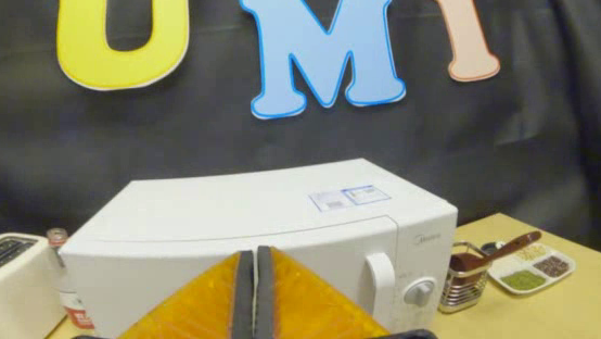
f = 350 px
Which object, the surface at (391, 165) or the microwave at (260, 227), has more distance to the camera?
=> surface at (391, 165)
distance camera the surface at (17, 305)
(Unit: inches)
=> 14.5
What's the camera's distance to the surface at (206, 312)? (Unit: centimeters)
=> 10.9
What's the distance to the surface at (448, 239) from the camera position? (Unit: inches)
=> 15.1
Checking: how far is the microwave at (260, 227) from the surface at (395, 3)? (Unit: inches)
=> 27.9
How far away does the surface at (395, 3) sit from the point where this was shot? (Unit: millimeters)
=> 751
